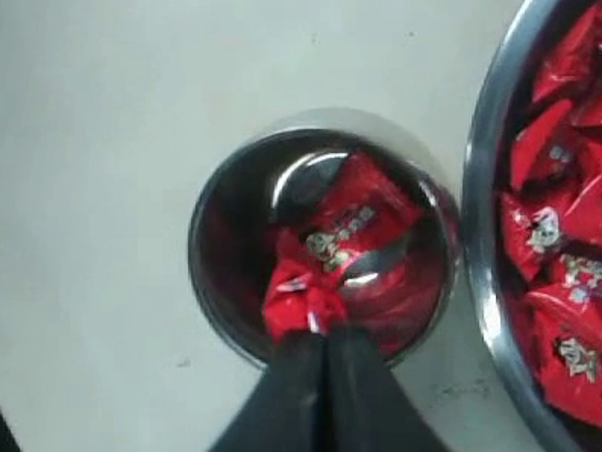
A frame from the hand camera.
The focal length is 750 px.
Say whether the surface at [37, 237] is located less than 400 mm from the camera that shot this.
yes
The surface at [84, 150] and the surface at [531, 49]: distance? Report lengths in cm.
About 16.0 cm apart.
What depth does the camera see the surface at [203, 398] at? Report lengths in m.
It's about 0.282 m away.
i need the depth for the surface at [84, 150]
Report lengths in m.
Somewhere near 0.275 m.
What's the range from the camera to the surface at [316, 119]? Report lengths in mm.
Looks like 259 mm.
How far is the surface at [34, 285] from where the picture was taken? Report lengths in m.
I'd estimate 0.286 m.
